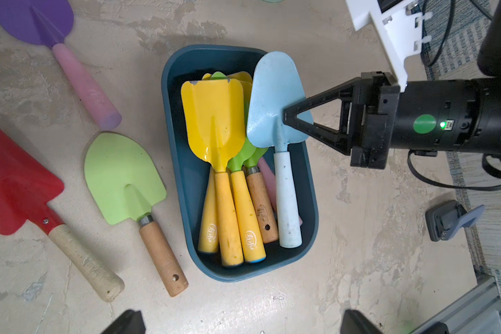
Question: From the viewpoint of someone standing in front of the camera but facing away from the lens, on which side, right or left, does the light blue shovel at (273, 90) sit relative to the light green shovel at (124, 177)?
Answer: Right

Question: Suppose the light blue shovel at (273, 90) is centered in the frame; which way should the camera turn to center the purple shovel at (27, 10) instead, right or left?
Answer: Left

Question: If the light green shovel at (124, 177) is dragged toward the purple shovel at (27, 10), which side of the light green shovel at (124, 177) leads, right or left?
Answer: Left

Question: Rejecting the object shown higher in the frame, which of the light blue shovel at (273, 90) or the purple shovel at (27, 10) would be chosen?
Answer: The light blue shovel

